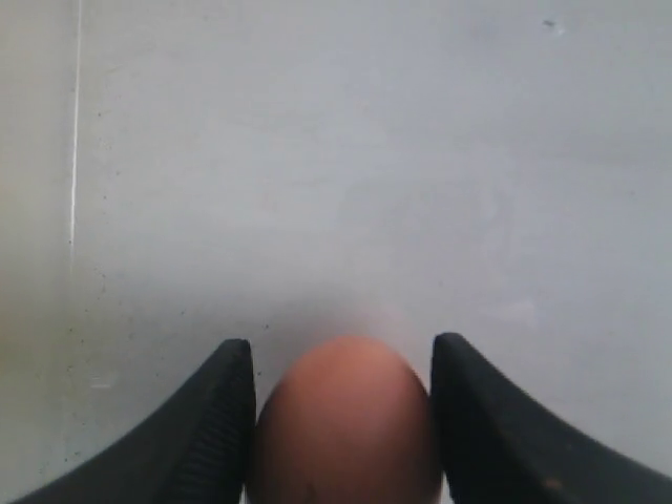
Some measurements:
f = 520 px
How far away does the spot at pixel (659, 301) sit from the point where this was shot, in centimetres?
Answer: That's 12.9 cm.
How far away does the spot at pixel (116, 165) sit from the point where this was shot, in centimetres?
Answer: That's 14.7 cm.
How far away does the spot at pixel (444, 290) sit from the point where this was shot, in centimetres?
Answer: That's 13.6 cm.
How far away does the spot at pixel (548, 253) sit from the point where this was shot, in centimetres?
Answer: That's 13.2 cm.
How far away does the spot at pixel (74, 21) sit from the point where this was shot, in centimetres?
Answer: That's 14.5 cm.
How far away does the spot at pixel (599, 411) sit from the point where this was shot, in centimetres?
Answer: That's 13.2 cm.
